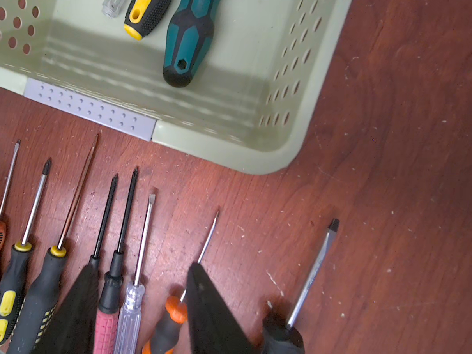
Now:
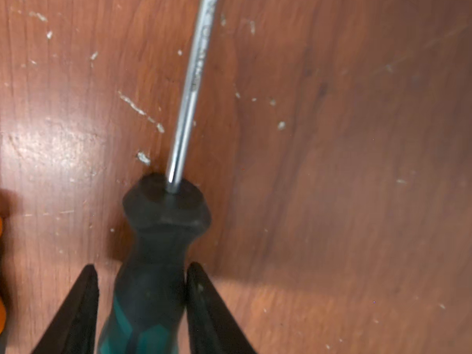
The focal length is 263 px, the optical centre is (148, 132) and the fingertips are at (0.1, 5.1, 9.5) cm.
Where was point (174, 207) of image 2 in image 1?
[286, 337]
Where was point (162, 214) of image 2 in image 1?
[281, 338]
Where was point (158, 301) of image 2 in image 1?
out of view
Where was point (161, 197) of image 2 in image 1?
[283, 329]
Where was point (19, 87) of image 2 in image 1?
[220, 250]
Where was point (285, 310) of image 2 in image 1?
out of view
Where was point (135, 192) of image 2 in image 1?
[271, 321]
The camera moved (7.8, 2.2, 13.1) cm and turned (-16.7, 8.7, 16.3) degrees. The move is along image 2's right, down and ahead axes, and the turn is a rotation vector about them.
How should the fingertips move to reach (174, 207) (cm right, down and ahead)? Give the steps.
Match in image 1: (286, 337)
Lens distortion: small
Without the rotation = (286, 337) rotated by (16.7, -8.7, -16.3) degrees = (256, 195)
Shift in x = 256 - 174 = 82 px
Pixels from centre = 256 - 148 = 108 px
Depth = (focal length · move right - pixels from centre · move ahead) / shift = (263 · 7.8 - 108 · 13.1) / 82 = (2051.4 - 1414.8) / 82 = 636.6 / 82 = 7.8 cm
Right of the camera = (x - centre x) · depth / focal length = (174 - 148) · 7.8 / 263 = 0.8 cm
Down from the camera = (y - centre y) · depth / focal length = (207 - 132) · 7.8 / 263 = 2.2 cm
From the fingertips = (right, down, depth) - fingertips = (0.8, 2.2, 7.8) - (0.1, 5.1, 9.5) = (0.7, -2.9, -1.7) cm
Would the fingertips close on that exact spot? no
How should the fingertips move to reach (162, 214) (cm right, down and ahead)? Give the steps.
Match in image 1: (281, 338)
Lens distortion: small
Without the rotation = (281, 338) rotated by (16.7, -8.7, -16.3) degrees = (252, 197)
Shift in x = 252 - 162 = 90 px
Pixels from centre = 252 - 148 = 104 px
Depth = (focal length · move right - pixels from centre · move ahead) / shift = (263 · 7.8 - 104 · 13.1) / 90 = (2051.4 - 1362.4) / 90 = 689 / 90 = 7.7 cm
Right of the camera ≈ 0.4 cm
Down from the camera ≈ 2.2 cm
From the fingertips = (right, down, depth) - fingertips = (0.4, 2.2, 7.7) - (0.1, 5.1, 9.5) = (0.3, -2.9, -1.8) cm
Would the fingertips close on that exact spot? no
